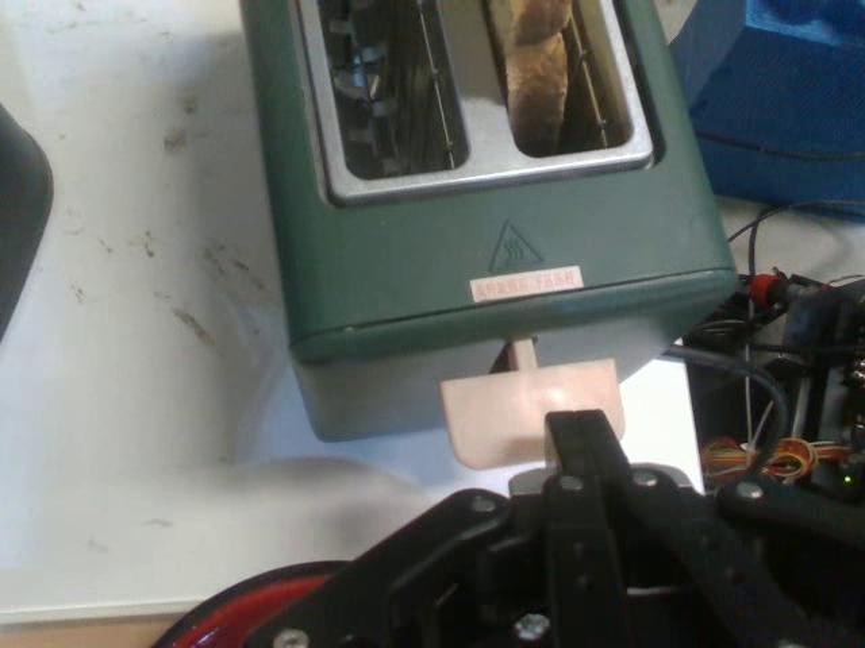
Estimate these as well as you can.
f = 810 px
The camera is 36.2 cm above the table.
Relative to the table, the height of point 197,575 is 0.0 cm.
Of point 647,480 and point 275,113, point 275,113 is lower.
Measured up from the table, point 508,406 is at 14.6 cm.
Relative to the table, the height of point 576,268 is 16.2 cm.
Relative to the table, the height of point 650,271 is 16.1 cm.
